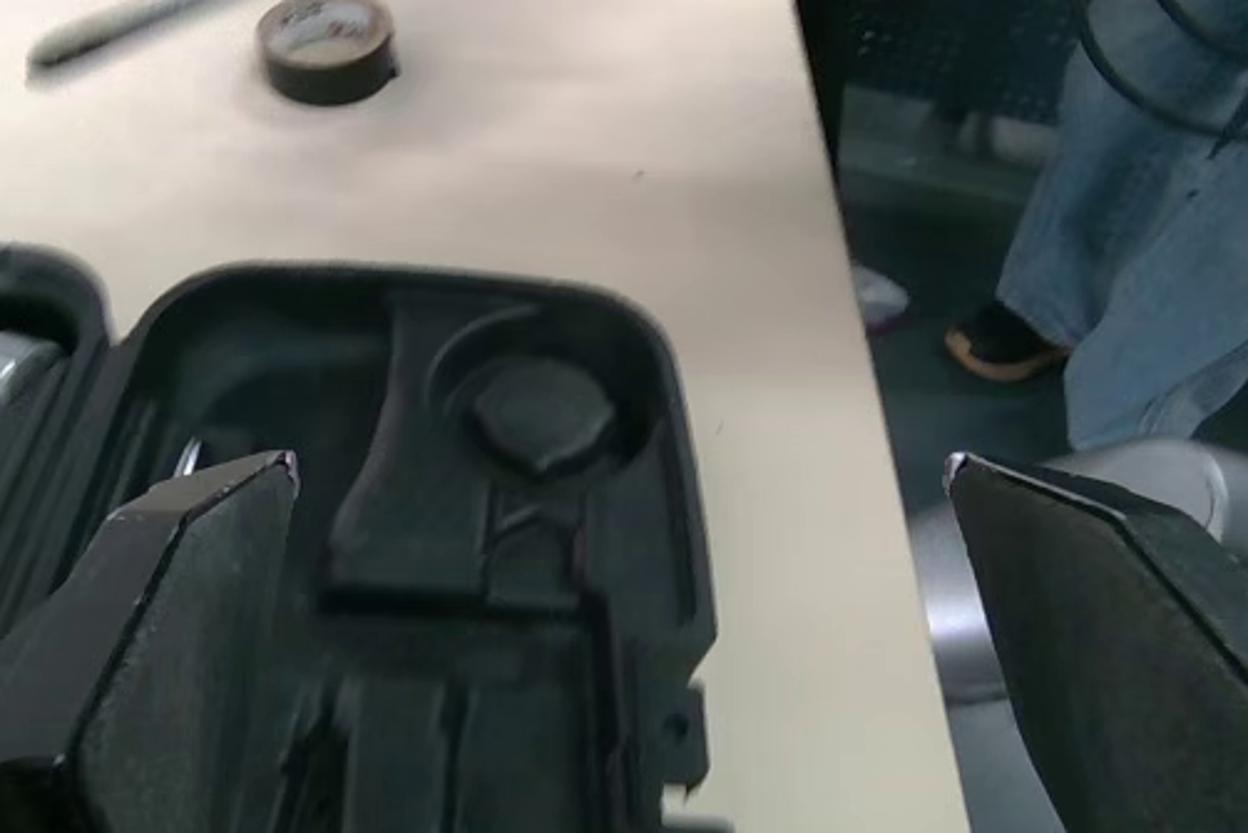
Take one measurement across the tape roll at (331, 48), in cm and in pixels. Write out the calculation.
True span ≈ 4.8 cm
Edges: (260, 56), (391, 42)
Span in pixels = √((391 − 260)² + (56 − 42)²) = 132 px
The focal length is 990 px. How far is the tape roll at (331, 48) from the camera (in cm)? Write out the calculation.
Distance from the camera = focal length × true span / span in pixels = 990 × 4.8 / 132 = 36.0 cm
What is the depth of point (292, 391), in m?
0.26
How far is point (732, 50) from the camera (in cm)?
39.9
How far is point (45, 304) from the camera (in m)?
0.26
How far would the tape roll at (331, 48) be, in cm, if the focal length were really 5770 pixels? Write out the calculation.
Distance from the camera = focal length × true span / span in pixels = 5770 × 4.8 / 132 = 209.8 cm
